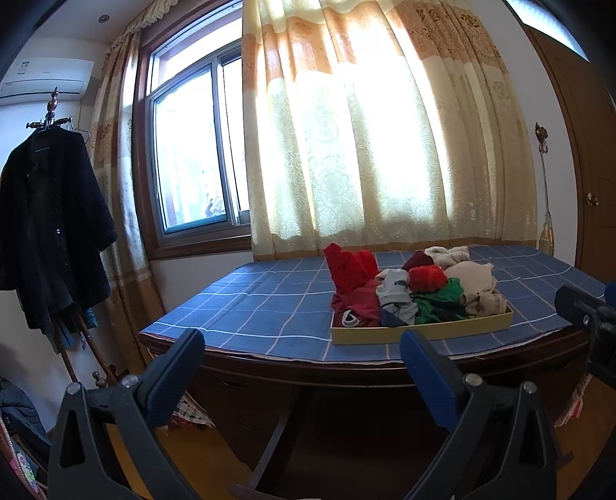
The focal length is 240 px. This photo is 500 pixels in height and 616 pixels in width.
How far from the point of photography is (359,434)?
314 mm

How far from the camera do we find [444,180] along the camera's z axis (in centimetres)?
65.9

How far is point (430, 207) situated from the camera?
705 mm

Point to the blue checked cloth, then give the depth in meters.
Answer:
(270,304), 0.537 meters

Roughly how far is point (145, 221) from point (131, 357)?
0.881 meters

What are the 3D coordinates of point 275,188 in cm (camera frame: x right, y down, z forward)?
(-9.4, -27.7, 84.0)

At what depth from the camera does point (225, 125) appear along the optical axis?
3.129 ft

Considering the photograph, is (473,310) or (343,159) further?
(343,159)

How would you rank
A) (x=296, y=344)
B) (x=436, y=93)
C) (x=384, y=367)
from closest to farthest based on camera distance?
(x=384, y=367) < (x=296, y=344) < (x=436, y=93)

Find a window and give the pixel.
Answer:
(193, 154)

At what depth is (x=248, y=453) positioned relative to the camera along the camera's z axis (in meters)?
0.567

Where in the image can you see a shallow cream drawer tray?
(420, 332)

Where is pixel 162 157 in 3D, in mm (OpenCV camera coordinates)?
(-832, -637, 1136)

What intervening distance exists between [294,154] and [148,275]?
1112mm

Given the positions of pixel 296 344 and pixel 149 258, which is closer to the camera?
pixel 296 344

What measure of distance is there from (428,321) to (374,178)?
1.825ft

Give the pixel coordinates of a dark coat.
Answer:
(50, 227)

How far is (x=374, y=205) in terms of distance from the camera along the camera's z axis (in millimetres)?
764

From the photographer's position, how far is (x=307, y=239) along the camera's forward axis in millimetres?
879

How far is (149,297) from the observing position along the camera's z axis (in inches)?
47.63

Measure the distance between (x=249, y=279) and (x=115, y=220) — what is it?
1.015 m
